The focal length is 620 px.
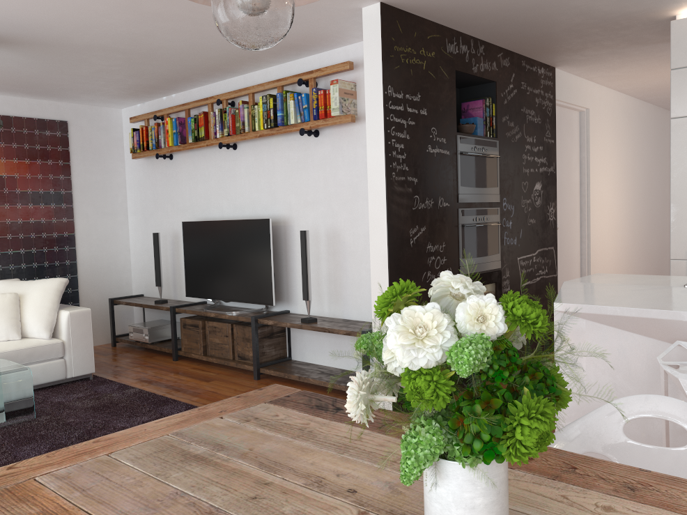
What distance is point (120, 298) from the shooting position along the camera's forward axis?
6.46m

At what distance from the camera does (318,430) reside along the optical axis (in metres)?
1.55

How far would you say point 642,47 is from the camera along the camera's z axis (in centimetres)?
483

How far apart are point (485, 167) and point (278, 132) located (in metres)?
1.61

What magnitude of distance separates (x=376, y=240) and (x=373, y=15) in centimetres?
132

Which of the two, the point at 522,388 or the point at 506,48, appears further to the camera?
the point at 506,48

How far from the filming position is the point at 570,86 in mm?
5708

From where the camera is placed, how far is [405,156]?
3813 mm

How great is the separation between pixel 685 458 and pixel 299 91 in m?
3.89

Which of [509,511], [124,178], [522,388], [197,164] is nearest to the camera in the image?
[522,388]

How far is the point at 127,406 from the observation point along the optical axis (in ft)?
13.9

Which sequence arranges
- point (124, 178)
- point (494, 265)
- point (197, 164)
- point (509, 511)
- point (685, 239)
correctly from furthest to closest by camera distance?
point (124, 178)
point (197, 164)
point (494, 265)
point (685, 239)
point (509, 511)

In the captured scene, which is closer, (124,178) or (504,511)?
(504,511)

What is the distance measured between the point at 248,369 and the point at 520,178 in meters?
2.68

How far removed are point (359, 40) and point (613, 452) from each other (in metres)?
3.41

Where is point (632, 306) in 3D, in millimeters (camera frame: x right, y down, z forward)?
(1140, 193, 2434)

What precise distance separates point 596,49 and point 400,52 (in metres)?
2.02

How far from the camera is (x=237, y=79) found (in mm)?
5353

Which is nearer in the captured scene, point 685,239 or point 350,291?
point 685,239

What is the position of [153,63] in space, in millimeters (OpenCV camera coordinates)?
(-1481, -1511, 4830)

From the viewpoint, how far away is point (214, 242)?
17.8ft

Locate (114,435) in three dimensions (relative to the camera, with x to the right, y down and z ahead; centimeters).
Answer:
(-58, 45, 157)

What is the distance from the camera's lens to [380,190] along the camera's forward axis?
3712 mm
